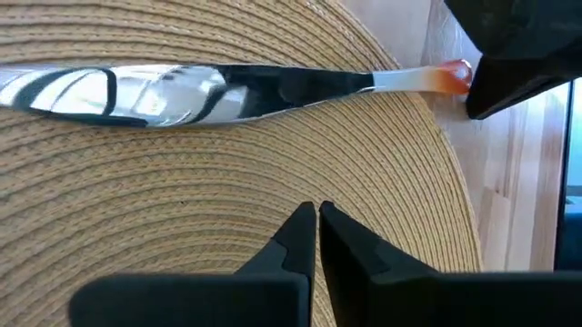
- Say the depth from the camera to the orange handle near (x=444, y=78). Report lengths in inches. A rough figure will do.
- 7in
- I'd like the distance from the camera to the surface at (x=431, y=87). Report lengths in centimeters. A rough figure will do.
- 16cm
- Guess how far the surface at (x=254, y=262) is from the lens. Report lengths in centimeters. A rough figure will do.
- 6cm
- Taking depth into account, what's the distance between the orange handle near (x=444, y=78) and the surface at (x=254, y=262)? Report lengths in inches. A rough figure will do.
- 6in
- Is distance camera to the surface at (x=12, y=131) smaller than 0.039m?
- nope
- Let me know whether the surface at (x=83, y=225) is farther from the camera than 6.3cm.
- yep
